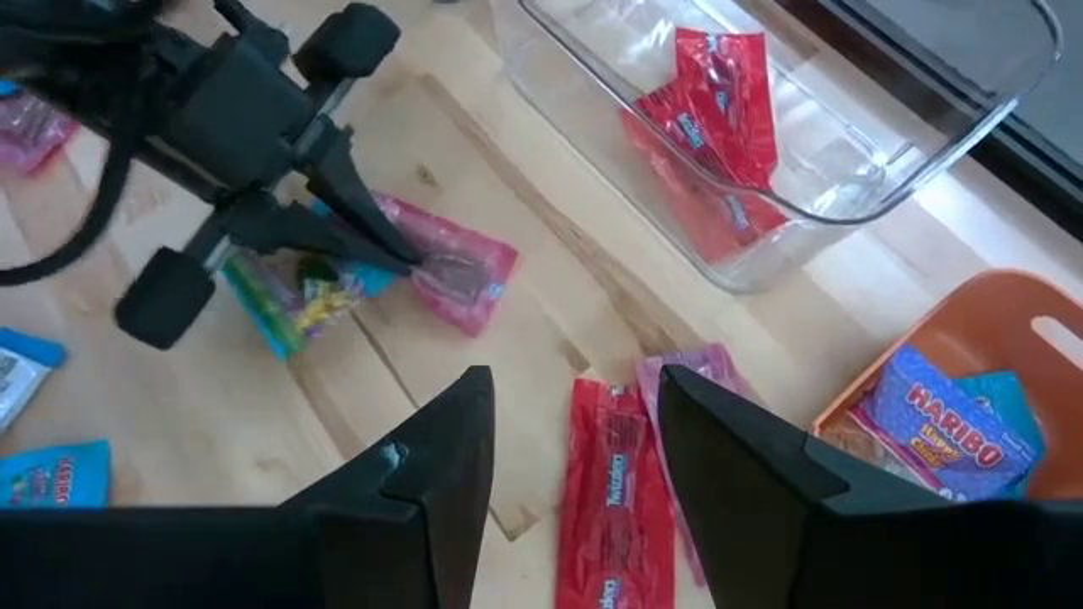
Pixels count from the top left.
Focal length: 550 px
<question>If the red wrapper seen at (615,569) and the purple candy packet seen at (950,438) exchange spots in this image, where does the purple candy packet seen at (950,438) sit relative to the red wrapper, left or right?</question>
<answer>Left</answer>
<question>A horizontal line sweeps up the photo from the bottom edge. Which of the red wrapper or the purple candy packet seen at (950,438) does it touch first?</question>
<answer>The red wrapper</answer>
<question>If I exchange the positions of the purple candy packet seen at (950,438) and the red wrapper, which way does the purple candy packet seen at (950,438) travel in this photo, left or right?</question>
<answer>Left</answer>
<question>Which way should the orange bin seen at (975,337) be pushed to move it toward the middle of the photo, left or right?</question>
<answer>Left</answer>
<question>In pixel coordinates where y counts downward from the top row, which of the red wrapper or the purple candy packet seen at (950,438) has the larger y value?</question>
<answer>The red wrapper</answer>
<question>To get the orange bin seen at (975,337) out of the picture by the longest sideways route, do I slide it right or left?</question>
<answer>Left</answer>
